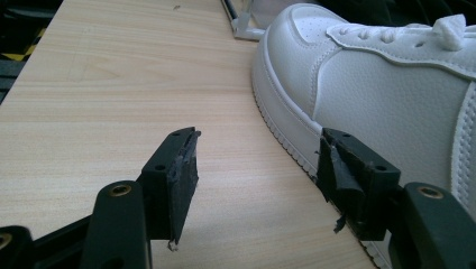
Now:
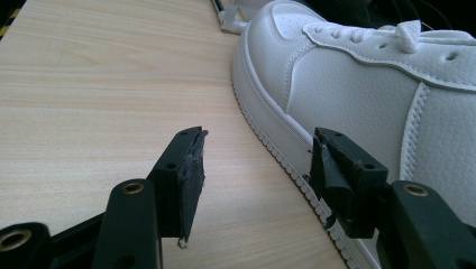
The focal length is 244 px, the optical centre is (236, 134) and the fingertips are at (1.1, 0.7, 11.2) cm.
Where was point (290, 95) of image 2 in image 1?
[316, 101]
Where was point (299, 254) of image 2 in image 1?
out of view
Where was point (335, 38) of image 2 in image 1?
[362, 39]
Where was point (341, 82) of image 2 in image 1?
[373, 85]
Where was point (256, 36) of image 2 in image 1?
[277, 41]
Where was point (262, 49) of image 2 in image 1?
[283, 55]
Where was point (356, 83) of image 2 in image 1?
[391, 86]
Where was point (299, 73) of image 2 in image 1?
[325, 77]
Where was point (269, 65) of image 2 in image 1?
[292, 70]
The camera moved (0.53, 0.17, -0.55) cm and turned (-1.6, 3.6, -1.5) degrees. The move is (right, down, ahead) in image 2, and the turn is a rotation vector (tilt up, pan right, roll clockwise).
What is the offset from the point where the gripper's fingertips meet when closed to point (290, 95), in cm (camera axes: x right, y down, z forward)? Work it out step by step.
Match in image 1: (316, 101)
Lens distortion: small
With the camera's turn undone = (316, 101) rotated by (1.6, -3.6, 1.5) degrees = (301, 97)
Parallax in x = 301 − 290 = 11 px
Pixels from centre = 301 − 236 = 65 px
Depth = (focal length × move right − pixels from centre × move ahead) ÷ parallax = (244 × 0.53 − 65 × (-0.55)) ÷ 11 = (129.32 − (-35.75)) ÷ 11 = 165.07 ÷ 11 = 15.0 cm
Right of the camera = (x − centre x) × depth ÷ focal length = (290 − 236) × 15.0 ÷ 244 = 3.3 cm
Down from the camera = (y − centre y) × depth ÷ focal length = (95 − 134) × 15.0 ÷ 244 = -2.4 cm
From the fingertips = (right, down, depth) − fingertips = (3.3, -2.4, 15.0) − (1.1, 0.7, 11.2) = (2.2, -3.1, 3.8) cm
Between the fingers? no
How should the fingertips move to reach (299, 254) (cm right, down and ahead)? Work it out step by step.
Match in image 1: out of view, so can't triangulate
Depth ≈ 12.4 cm
Right of the camera = (x − centre x) × depth ÷ focal length = (299 − 236) × 12.4 ÷ 244 = 3.2 cm
Down from the camera = (y − centre y) × depth ÷ focal length = (254 − 134) × 12.4 ÷ 244 = 6.1 cm
From the fingertips = (right, down, depth) − fingertips = (3.2, 6.1, 12.4) − (1.1, 0.7, 11.2) = (2.1, 5.4, 1.2) cm
Between the fingers? no
